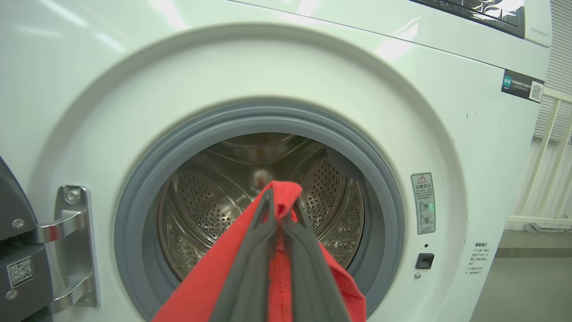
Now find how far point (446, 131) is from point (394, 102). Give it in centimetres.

5.7

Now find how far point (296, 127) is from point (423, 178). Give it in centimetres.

14.0

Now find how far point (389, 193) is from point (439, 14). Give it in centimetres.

15.9

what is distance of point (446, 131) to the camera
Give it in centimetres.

19.6

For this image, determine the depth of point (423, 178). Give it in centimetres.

21.4

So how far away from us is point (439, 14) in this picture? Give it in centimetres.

17.4

